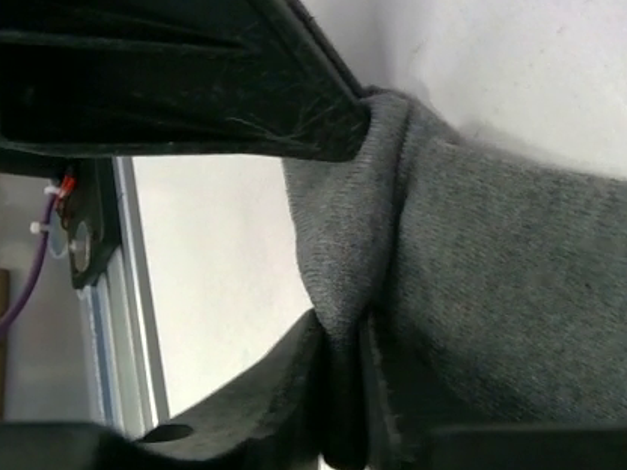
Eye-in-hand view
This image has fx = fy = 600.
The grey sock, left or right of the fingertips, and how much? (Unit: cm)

4.6 cm to the right.

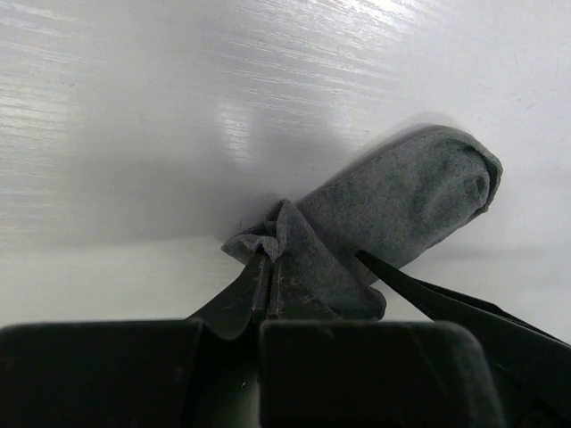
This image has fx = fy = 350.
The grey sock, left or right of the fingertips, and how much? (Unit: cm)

5.8 cm to the right.

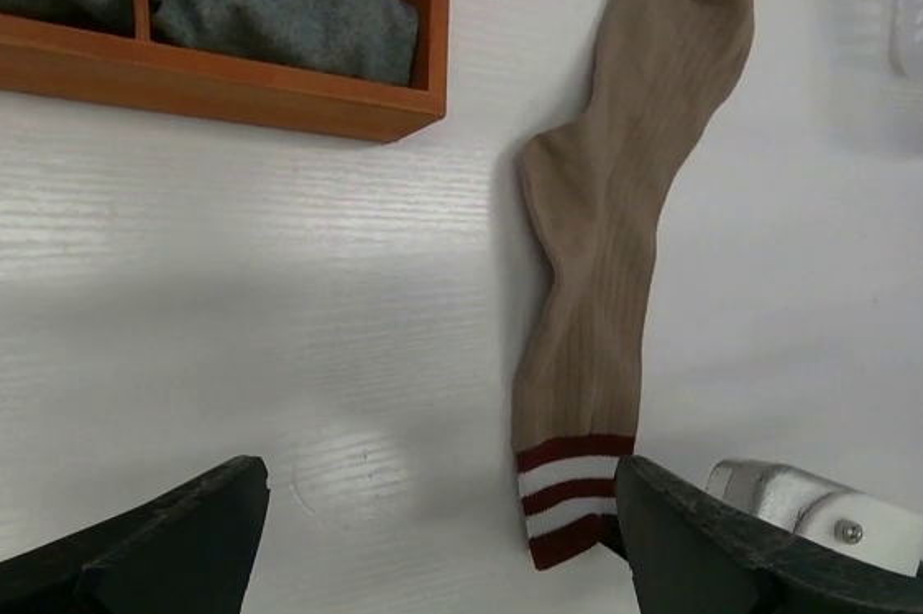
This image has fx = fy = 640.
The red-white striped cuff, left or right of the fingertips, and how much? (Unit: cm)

5.5 cm to the right.

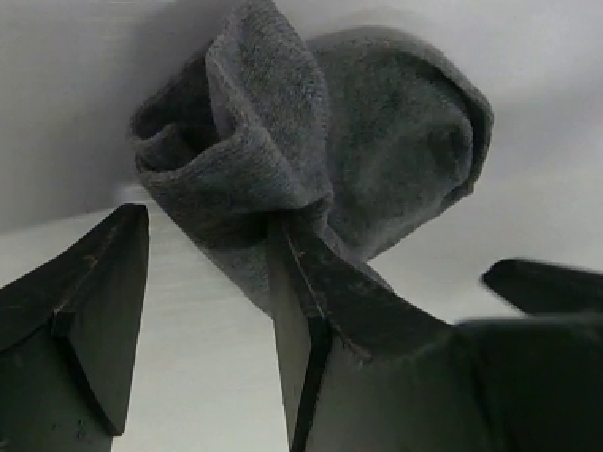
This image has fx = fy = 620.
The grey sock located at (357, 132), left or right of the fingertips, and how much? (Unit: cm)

4.1 cm to the right.

